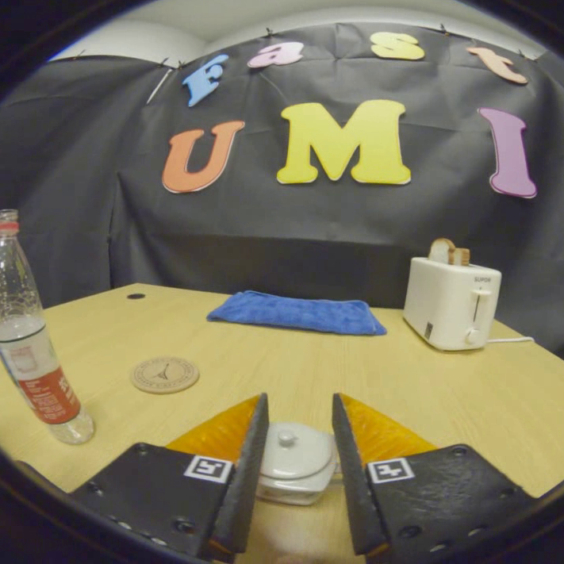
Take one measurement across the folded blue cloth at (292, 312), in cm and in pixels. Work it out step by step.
Real span ≈ 35.2 cm
Edges: (220, 306), (378, 320)
Span in the image = √((378 − 220)² + (320 − 306)²) = 159 px
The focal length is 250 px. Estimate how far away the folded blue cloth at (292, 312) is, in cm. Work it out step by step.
Depth = focal length × real span / span in the image = 250 × 35.2 / 159 = 55.3 cm
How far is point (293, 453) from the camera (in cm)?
10.0
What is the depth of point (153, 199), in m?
0.74
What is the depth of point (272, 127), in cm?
63.2
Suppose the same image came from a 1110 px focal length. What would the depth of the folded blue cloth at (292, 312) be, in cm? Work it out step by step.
Depth = focal length × real span / span in the image = 1110 × 35.2 / 159 = 245.7 cm
